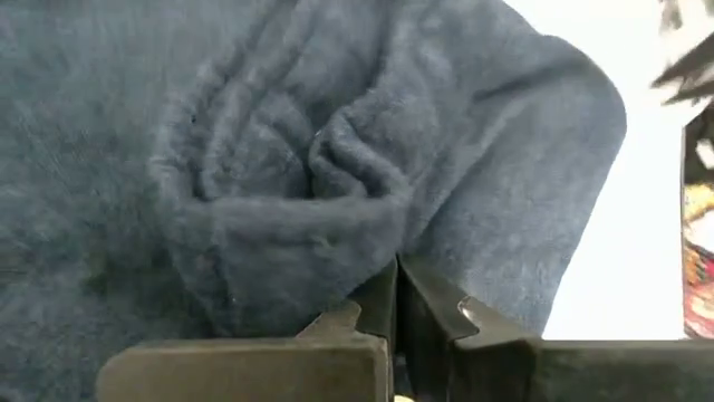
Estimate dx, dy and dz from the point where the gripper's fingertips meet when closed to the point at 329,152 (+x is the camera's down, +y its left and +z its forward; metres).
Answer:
(-0.036, 0.020, 0.008)

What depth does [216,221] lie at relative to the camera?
9.9 cm

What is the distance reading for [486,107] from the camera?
134 mm

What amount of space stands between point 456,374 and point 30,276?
3.84 inches

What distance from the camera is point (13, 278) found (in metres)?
0.083

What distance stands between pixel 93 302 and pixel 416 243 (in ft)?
0.292

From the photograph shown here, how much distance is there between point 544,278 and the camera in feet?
0.392

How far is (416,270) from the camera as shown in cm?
8.9

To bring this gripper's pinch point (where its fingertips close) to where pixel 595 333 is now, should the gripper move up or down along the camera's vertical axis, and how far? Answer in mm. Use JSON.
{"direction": "down", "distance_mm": 64}

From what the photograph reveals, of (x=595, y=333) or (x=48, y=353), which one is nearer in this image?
(x=48, y=353)

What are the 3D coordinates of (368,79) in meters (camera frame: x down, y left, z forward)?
(-0.047, -0.003, 0.135)

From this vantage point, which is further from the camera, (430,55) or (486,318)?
(430,55)

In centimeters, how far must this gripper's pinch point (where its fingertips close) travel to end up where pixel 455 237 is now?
2.3

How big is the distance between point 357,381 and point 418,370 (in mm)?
49

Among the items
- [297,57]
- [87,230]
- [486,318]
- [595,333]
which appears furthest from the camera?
[595,333]

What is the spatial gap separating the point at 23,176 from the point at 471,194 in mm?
123

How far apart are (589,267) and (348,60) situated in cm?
21.1

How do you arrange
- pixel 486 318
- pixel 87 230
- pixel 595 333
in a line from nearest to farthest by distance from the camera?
pixel 486 318 < pixel 87 230 < pixel 595 333

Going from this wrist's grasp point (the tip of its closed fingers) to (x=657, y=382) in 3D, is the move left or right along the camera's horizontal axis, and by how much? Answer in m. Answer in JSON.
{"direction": "right", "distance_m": 0.020}

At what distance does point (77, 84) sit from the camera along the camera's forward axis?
0.094m

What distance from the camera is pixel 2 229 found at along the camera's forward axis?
0.272ft

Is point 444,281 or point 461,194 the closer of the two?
point 444,281

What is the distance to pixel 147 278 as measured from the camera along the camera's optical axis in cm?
9.5

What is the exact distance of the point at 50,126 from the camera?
0.296 feet

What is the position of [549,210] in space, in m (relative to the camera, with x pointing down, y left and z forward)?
(0.002, -0.065, 0.124)

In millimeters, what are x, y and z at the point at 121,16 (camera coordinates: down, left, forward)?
(-53, 67, 100)
